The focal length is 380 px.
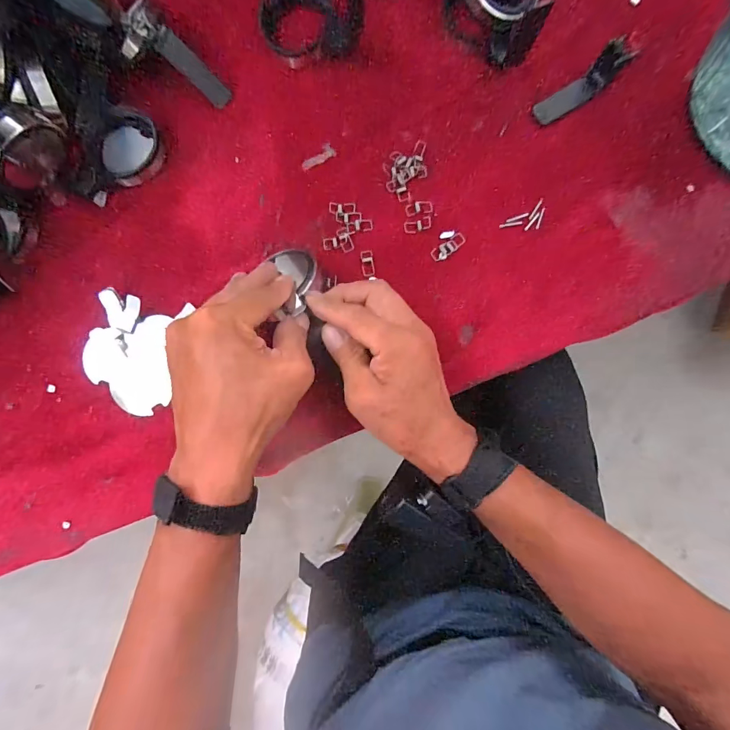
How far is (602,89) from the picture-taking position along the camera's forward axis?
336 mm

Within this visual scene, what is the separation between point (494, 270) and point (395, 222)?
3.94 inches

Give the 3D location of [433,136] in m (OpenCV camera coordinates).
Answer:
(0.063, -0.212, 0.354)

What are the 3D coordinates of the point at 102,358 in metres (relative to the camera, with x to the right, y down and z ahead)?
(-0.236, -0.006, 0.342)

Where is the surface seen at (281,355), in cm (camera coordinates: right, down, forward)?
(-5.4, -0.6, 24.8)

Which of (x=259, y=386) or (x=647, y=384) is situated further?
(x=647, y=384)

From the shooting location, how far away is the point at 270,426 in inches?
9.60

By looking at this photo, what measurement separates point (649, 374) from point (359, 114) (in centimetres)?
102.7

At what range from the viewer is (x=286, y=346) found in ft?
0.845

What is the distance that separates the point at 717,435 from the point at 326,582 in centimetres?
105.6

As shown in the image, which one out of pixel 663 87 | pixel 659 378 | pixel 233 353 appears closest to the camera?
pixel 233 353

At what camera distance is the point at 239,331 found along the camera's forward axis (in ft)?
0.770

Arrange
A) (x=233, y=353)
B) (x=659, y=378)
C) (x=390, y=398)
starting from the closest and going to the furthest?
(x=233, y=353), (x=390, y=398), (x=659, y=378)

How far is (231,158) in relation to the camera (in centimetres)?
36.9

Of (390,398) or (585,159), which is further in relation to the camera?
(585,159)

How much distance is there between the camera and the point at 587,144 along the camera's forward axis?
0.342m

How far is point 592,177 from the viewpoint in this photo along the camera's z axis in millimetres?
343

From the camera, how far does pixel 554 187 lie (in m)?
0.345

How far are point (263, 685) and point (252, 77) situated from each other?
0.772m

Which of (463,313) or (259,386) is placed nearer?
(259,386)

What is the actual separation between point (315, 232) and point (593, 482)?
0.392 metres

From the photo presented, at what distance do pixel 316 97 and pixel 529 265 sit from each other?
259 mm

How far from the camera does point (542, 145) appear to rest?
1.139ft
